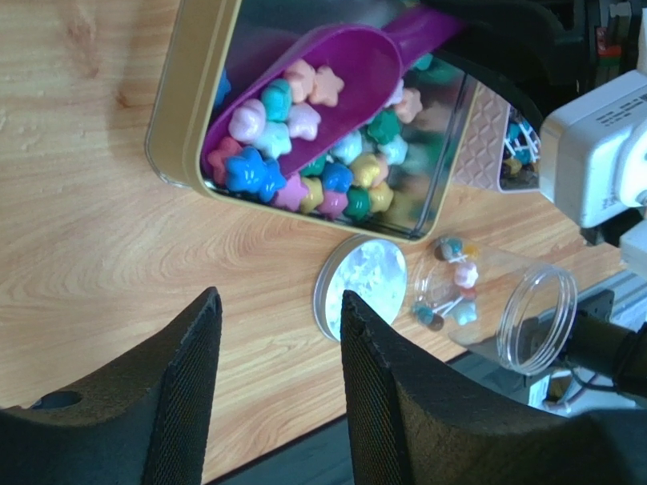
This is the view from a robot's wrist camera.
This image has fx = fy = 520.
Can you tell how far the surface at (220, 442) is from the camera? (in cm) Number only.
35.4
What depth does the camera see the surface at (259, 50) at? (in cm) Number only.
28.6
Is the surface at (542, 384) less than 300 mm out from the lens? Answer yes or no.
No.
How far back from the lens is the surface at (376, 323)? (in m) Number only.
0.114
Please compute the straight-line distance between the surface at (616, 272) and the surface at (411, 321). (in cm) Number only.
41.8
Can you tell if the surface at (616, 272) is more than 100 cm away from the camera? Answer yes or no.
No.
